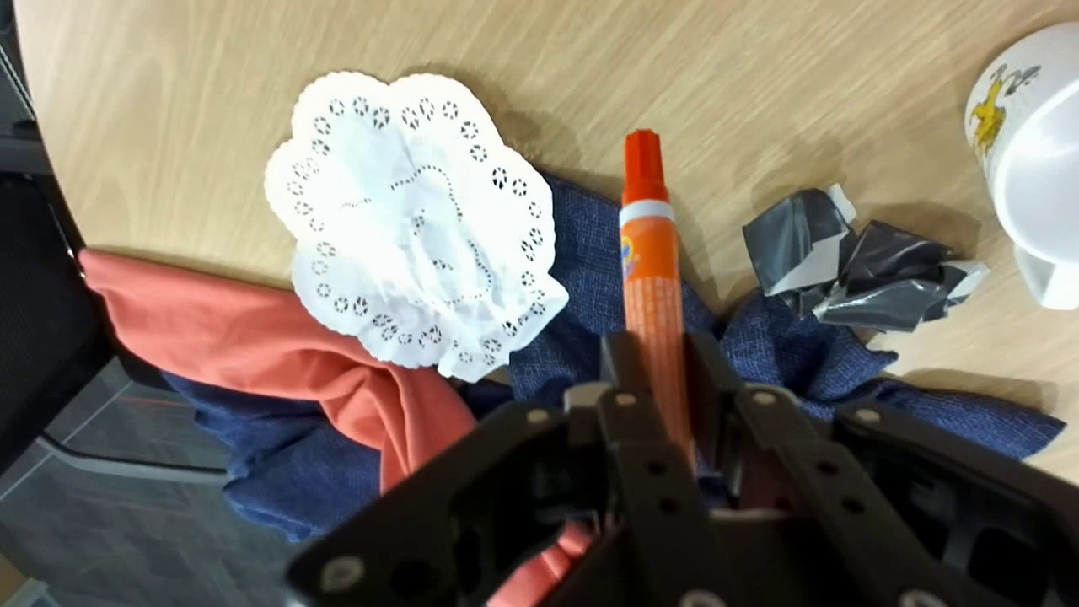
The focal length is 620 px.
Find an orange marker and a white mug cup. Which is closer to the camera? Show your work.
Orange marker: pixel (650, 275), depth ≈ 16.8 cm
White mug cup: pixel (1024, 98), depth ≈ 25.1 cm
Depths: 16.8 < 25.1
Answer: orange marker
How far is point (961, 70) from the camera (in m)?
0.314
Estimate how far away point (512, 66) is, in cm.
36.5
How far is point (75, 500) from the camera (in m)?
2.566
